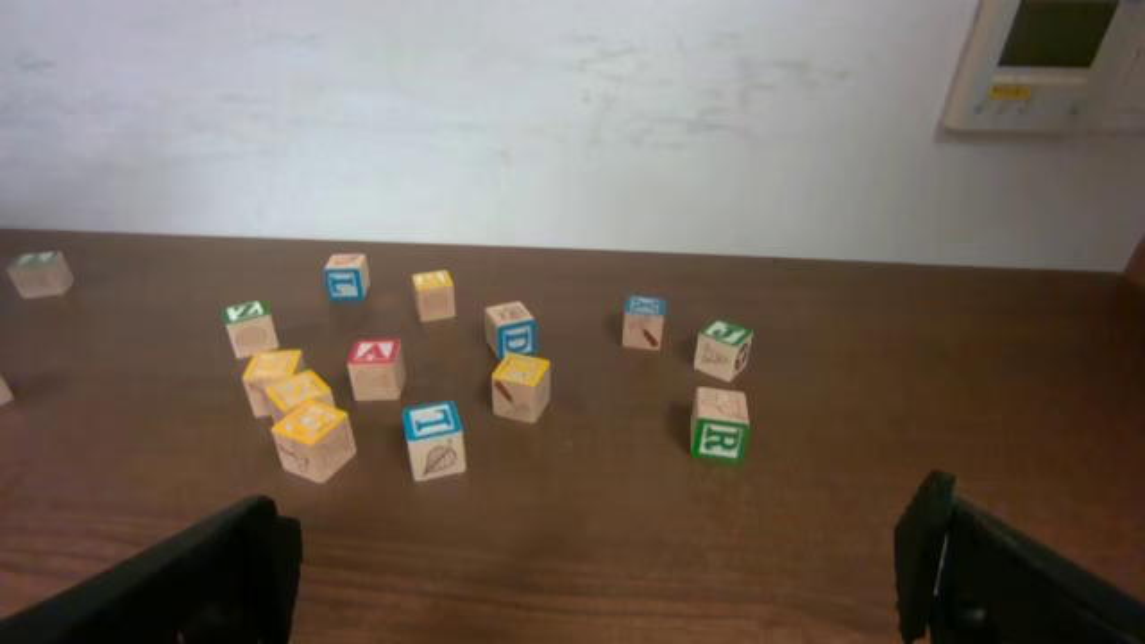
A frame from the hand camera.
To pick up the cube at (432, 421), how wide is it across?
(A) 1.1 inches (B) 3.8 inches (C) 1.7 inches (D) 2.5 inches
(A) 1.1 inches
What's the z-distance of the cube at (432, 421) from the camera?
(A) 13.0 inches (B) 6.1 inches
(A) 13.0 inches
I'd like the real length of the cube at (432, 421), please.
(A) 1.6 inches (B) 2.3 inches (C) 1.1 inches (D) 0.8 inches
(A) 1.6 inches
